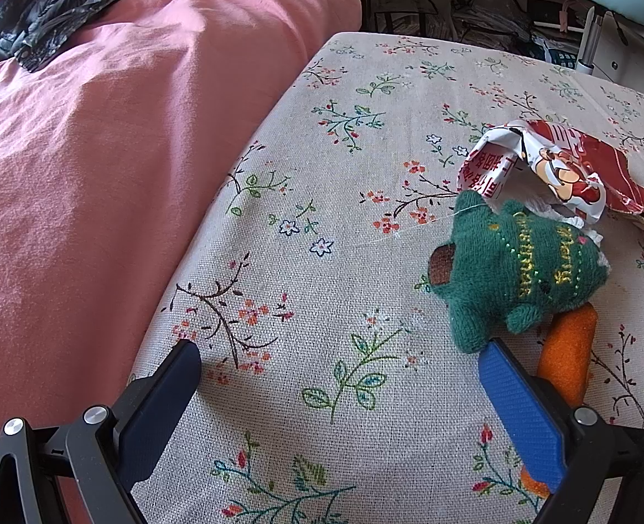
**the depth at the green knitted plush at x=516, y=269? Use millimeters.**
98 millimeters.

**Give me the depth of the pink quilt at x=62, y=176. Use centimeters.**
13.0 centimeters.

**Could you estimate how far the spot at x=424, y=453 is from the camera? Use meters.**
0.093 meters.

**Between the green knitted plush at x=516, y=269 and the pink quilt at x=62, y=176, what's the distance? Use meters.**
0.199 meters.

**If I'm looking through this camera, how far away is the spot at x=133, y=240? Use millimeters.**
141 millimeters.

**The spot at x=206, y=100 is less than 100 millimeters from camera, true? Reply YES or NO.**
NO.

